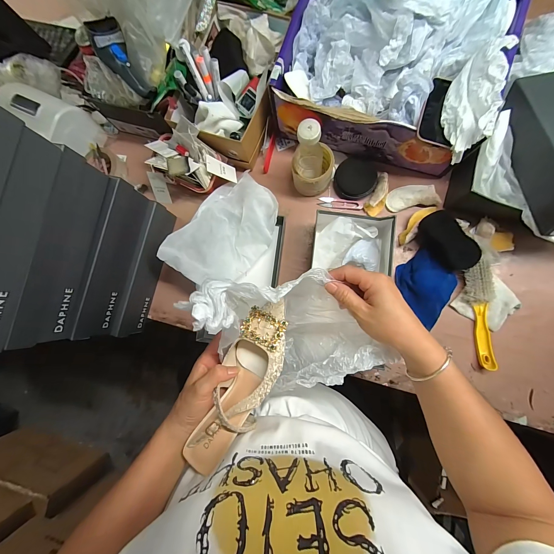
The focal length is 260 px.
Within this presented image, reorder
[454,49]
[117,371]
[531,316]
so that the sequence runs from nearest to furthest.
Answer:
[454,49] < [531,316] < [117,371]

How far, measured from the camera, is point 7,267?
13.23 inches

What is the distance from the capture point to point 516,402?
20.59 inches

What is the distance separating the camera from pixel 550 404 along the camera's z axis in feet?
1.690

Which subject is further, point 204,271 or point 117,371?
point 117,371

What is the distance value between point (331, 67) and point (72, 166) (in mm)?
486

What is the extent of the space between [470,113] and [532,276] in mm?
378

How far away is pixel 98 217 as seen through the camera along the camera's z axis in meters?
0.464

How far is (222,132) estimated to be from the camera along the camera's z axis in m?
0.563

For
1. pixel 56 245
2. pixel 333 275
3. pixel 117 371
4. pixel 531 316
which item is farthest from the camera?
pixel 117 371

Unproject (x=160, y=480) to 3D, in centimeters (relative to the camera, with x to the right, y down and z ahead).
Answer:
(-14.3, 24.9, 31.7)

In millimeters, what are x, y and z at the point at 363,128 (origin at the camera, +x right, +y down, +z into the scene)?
(168, -290, 506)

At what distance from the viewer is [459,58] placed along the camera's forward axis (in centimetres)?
45.8

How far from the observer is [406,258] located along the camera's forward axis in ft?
1.893

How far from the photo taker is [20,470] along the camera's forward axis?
1.055 m

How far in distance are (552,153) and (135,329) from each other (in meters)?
0.848

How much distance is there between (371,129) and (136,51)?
51.2 cm

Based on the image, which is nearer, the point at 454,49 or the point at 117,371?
the point at 454,49

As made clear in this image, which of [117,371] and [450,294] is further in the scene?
[117,371]

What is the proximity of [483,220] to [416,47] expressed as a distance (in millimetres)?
354

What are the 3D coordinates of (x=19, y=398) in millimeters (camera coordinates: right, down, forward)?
(-1328, 628, 1335)

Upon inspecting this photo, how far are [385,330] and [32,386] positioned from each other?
6.074 feet

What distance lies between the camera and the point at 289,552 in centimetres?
18.7
